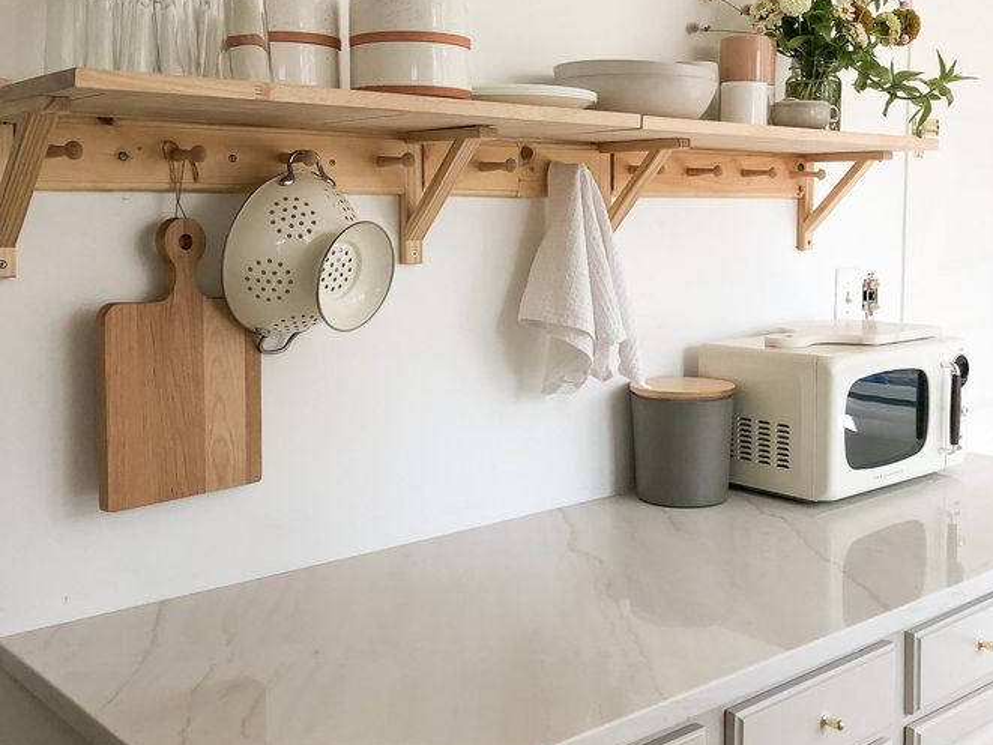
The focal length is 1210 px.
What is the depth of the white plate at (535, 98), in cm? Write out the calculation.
Endpoints: (475, 89), (597, 99)
Real size ≈ 17.0 cm
Apparent size = √((597 - 475)² + (99 - 89)²) = 122 px
Distance from the camera = focal length × real size / apparent size = 1210 × 17.0 / 122 = 168.6 cm
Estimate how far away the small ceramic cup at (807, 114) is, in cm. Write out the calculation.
Endpoints: (770, 112), (838, 116)
Real size ≈ 12.6 cm
Apparent size = √((838 - 770)² + (116 - 112)²) = 68 px
Distance from the camera = focal length × real size / apparent size = 1210 × 12.6 / 68 = 224.2 cm
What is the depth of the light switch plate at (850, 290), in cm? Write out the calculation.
Endpoints: (847, 266), (846, 320)
Real size ≈ 11.8 cm
Apparent size = √((847 - 846)² + (320 - 266)²) = 54 px
Distance from the camera = focal length × real size / apparent size = 1210 × 11.8 / 54 = 264.4 cm
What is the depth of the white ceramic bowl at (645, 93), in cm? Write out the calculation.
Endpoints: (552, 82), (717, 88)
Real size ≈ 25.4 cm
Apparent size = √((717 - 552)² + (88 - 82)²) = 165 px
Distance from the camera = focal length × real size / apparent size = 1210 × 25.4 / 165 = 186.3 cm
